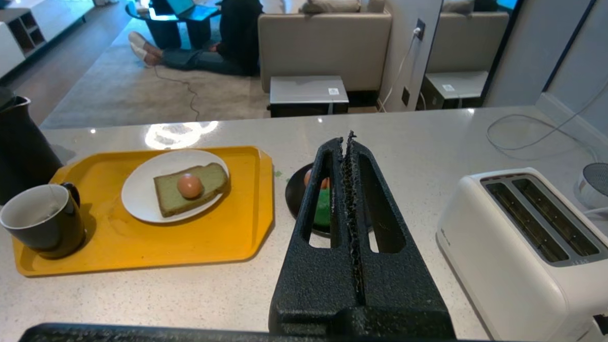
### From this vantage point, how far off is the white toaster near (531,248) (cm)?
About 38.3 cm.

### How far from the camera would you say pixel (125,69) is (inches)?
About 115.1 in.

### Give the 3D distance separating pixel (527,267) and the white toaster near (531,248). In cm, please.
About 2.3 cm.

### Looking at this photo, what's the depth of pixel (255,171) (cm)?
About 71.6 cm.

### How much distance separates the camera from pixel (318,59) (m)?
About 2.195 m.

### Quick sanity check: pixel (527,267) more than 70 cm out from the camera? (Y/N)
N.

